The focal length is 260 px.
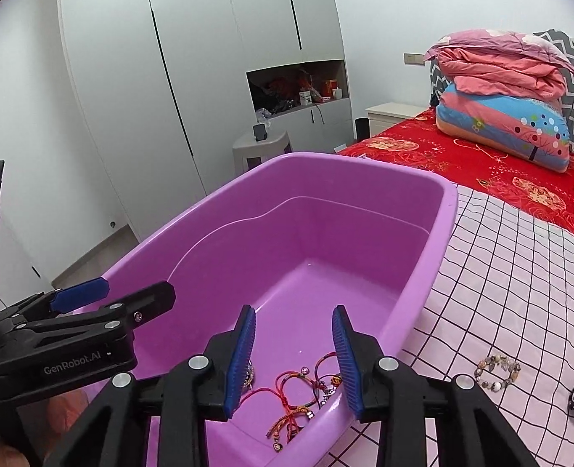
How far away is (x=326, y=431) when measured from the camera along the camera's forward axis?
0.09 meters

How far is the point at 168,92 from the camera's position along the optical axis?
1197 millimetres

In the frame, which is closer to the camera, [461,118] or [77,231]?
[461,118]

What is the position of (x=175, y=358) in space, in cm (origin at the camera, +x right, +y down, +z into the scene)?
(-14.8, 16.1, 28.9)

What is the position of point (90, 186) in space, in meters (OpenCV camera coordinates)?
(-1.501, -0.392, 1.535)

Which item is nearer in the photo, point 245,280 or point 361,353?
point 361,353

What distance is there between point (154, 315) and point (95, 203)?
2071 millimetres

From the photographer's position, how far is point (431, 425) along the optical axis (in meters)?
0.19

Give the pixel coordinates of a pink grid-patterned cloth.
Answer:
[523, 288]

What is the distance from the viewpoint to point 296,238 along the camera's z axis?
1.359 ft

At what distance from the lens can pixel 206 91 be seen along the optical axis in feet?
4.41

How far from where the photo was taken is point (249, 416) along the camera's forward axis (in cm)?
24.9

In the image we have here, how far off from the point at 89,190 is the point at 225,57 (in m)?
1.37

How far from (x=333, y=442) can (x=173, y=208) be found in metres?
1.63

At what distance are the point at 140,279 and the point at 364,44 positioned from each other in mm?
2338

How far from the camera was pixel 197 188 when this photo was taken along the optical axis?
1.57 metres

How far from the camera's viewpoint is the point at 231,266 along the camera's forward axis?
1.110 ft

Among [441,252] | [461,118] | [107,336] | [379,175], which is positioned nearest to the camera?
[107,336]
